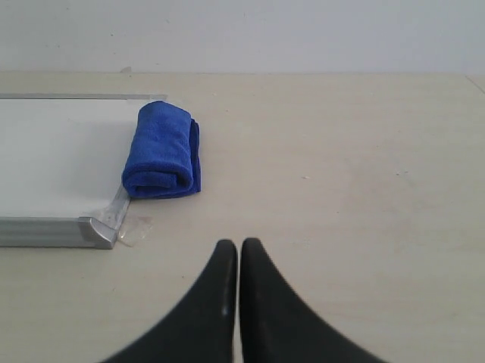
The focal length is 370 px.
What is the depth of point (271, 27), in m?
0.61
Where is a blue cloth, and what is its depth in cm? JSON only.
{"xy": [162, 168], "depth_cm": 37.5}
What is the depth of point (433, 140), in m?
0.48
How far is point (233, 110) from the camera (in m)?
0.55
